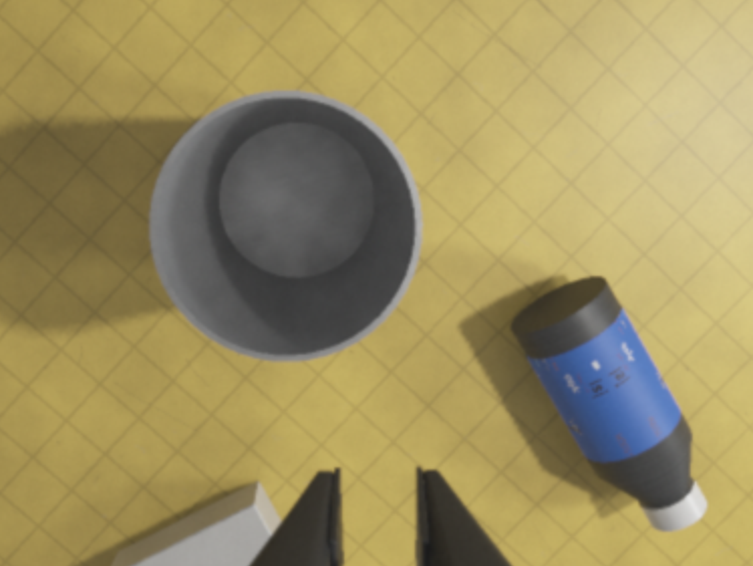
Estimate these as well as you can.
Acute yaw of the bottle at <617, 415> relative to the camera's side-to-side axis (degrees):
59°
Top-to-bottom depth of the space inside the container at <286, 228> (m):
0.147 m
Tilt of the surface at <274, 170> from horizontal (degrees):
0°
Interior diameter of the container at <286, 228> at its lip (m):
0.088 m
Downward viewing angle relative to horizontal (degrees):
80°
